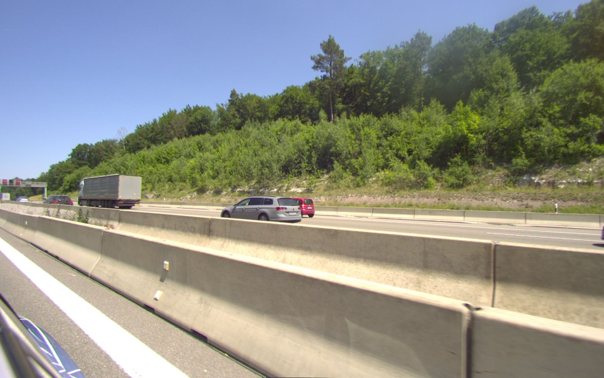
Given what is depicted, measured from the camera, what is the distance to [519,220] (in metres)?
20.2

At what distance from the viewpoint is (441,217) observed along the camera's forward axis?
75.5 ft

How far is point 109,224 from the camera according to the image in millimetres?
11996

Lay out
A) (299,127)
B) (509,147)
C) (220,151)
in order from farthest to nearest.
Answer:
(220,151), (299,127), (509,147)

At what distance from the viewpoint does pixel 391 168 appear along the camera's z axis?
36.4m

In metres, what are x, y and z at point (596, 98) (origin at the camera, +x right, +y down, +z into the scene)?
(24.63, -7.17, 25.81)

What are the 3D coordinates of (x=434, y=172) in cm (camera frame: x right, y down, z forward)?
(1357, -152, 3111)

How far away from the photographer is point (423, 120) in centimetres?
3835

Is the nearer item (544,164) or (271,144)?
(544,164)

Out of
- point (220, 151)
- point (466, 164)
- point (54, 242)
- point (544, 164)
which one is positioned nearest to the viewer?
point (54, 242)

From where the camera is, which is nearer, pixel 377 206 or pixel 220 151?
pixel 377 206

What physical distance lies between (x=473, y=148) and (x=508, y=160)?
3.11m

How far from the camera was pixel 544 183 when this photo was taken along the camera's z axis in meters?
25.3

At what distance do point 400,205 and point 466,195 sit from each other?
554 cm

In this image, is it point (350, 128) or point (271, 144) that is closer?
point (350, 128)

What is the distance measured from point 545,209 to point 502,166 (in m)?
7.55

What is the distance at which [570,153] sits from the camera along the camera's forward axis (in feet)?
84.2

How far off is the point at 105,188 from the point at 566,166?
158 feet

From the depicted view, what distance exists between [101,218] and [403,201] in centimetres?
2469

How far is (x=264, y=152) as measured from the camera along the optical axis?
53354mm

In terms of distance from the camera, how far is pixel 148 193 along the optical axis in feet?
120

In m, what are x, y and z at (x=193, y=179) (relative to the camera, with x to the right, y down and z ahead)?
(-19.46, -1.62, 59.14)

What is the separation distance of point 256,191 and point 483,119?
30.1m
